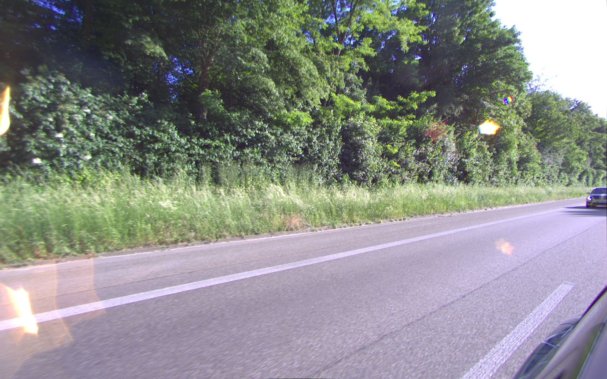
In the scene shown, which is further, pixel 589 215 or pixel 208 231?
pixel 589 215

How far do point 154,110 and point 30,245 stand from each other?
300 inches

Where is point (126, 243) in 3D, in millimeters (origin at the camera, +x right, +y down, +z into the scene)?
(-3822, 1232, 6932)

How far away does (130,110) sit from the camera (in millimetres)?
11481

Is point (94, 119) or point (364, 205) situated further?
point (364, 205)

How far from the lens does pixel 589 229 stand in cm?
1050

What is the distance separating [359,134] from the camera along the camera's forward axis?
18.9 meters

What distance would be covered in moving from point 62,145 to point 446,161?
24.3m

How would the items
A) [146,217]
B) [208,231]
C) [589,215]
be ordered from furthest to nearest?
[589,215], [208,231], [146,217]

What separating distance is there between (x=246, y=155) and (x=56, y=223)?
25.9ft

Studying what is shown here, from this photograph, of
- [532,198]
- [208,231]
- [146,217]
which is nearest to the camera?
[146,217]

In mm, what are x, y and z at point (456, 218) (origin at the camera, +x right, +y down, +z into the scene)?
(6929, 1367, 13839)

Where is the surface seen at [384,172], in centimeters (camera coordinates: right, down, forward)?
(556, -84, 2038)

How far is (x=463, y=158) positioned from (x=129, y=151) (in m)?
25.5

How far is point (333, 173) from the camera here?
56.0 feet

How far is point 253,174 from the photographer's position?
13.6m

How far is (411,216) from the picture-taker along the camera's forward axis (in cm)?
1427

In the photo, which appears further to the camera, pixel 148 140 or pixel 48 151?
pixel 148 140

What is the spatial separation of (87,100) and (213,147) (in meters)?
4.52

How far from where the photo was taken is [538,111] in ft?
163

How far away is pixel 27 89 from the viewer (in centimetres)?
906

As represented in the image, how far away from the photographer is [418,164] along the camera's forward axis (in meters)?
22.1

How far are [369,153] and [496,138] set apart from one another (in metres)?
23.1
